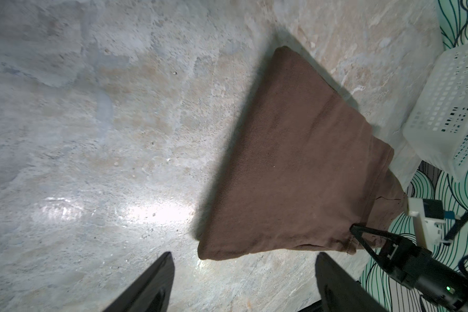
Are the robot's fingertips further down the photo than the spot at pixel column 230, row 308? No.
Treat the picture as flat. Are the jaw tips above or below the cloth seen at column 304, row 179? Below.
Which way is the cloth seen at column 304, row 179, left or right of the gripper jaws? Right.
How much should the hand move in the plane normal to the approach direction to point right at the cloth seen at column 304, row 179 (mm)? Right: 90 millimeters; down: 51 millimeters.
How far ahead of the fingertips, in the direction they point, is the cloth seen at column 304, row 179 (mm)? 153 millimeters.
